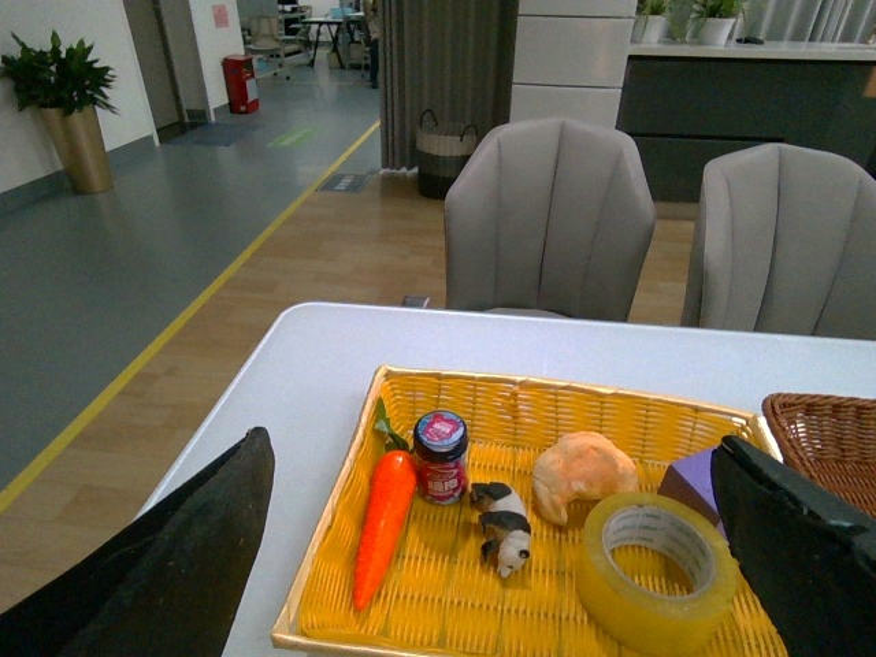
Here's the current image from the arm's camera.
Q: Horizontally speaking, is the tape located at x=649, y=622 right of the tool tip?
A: Yep.
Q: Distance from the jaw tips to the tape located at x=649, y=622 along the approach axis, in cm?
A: 14.4 cm.
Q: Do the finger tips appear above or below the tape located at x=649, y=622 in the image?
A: Above.
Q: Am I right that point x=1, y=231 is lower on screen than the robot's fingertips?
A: Nope.
